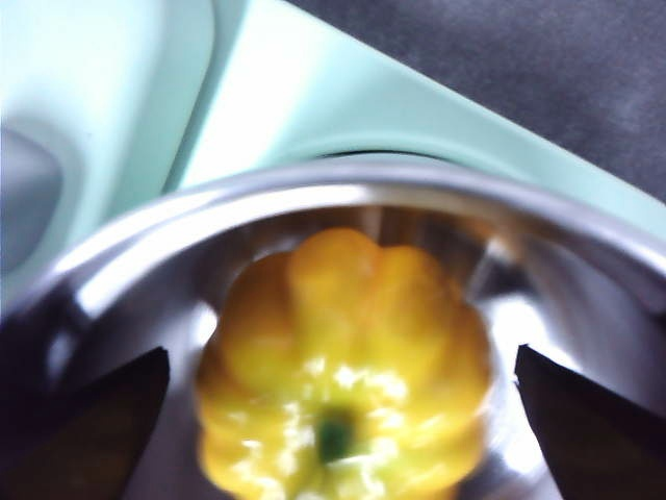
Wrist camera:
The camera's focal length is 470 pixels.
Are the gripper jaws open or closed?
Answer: Open
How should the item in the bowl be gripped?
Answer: Close the jaws gently around its widest sides, keeping clear of the metal rim.
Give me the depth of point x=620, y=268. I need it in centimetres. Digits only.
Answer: 12.5
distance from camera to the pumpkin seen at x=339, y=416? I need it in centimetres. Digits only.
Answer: 11.2
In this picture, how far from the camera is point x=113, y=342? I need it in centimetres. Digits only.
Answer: 13.7
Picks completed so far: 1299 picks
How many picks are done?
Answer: So far, 1299 picks are done.
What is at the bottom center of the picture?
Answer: It is a shiny yellow-orange, ribbed object that looks like a small pumpkin.
